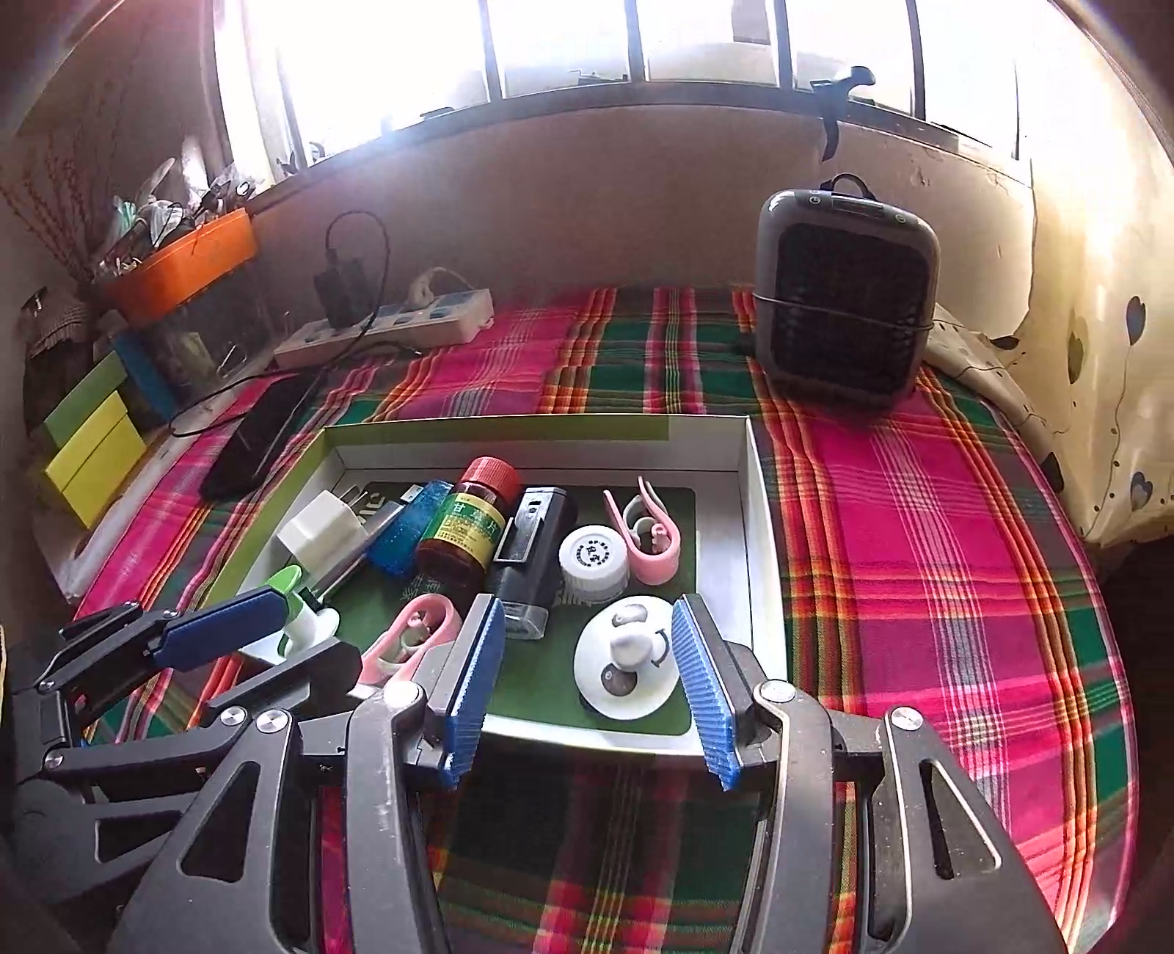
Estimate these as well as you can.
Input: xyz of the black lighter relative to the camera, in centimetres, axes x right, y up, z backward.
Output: (-2.3, -3.3, -17.0)
